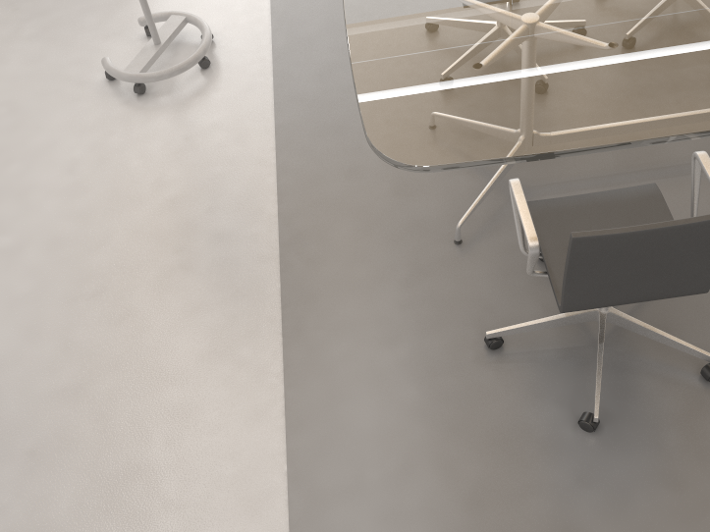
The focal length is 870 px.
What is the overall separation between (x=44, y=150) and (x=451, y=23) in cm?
201

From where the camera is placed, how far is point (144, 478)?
2765mm

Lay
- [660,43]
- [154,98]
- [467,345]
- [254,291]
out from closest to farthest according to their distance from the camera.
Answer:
[660,43] → [467,345] → [254,291] → [154,98]

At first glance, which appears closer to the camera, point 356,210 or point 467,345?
point 467,345

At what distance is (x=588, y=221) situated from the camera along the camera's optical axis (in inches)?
105

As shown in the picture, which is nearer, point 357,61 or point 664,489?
point 664,489

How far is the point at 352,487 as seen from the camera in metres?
2.66

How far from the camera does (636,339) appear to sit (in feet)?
9.43

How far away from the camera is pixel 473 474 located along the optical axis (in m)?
2.64

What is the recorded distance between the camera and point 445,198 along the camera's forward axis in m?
3.39

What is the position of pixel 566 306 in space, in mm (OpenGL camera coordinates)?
(585, -112, -2426)

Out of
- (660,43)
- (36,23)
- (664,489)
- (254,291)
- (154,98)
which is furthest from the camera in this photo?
(36,23)

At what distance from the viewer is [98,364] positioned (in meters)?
3.08

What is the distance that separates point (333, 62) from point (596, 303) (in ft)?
6.86

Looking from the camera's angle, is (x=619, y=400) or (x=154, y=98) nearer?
(x=619, y=400)

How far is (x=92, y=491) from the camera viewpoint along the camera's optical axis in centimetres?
276

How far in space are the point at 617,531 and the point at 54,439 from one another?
1.79 m

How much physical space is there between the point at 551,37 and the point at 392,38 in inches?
20.5

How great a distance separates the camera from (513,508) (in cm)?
255

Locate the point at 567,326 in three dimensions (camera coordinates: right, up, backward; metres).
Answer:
(0.71, -0.20, -2.94)

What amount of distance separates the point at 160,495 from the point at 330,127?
5.72 feet

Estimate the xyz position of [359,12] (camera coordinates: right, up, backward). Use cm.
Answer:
(2, 89, -303)

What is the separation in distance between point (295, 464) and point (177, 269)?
3.23 ft
